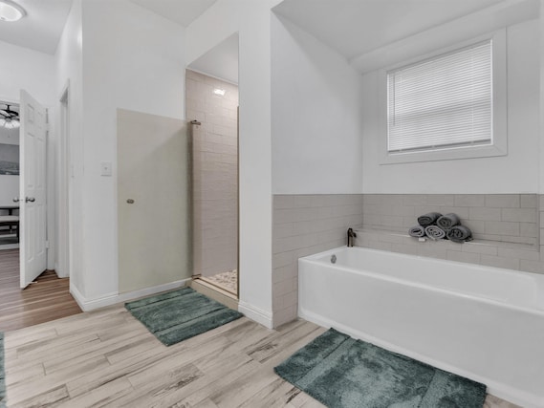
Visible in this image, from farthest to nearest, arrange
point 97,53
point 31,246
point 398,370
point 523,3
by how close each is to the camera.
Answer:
point 31,246, point 97,53, point 523,3, point 398,370

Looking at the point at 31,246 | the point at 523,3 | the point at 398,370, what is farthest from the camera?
the point at 31,246

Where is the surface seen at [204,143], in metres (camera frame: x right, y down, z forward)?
(-0.76, -0.68, 3.24)

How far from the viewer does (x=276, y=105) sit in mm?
2215

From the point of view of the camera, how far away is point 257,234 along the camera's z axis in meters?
2.33

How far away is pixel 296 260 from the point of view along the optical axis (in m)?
2.39

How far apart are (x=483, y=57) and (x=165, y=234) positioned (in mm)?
3416

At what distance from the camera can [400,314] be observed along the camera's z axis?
1771mm

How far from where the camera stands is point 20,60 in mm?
3672

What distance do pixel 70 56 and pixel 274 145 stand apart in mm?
2412

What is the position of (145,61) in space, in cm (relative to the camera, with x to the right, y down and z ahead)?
(-125, -141, 287)

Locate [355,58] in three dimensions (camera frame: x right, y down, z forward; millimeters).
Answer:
(863, -1500, 2891)

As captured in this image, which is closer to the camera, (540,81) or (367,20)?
(540,81)

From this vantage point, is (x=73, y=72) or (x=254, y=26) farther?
(x=73, y=72)

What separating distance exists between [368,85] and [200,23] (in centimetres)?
189

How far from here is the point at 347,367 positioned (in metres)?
1.66

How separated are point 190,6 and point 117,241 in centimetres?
237

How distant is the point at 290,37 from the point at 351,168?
1.38 m

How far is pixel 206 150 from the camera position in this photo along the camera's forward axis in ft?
10.7

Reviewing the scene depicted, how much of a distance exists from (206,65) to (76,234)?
2.14 meters

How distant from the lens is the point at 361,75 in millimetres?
3142

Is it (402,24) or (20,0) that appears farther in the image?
(20,0)

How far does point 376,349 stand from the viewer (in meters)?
1.83
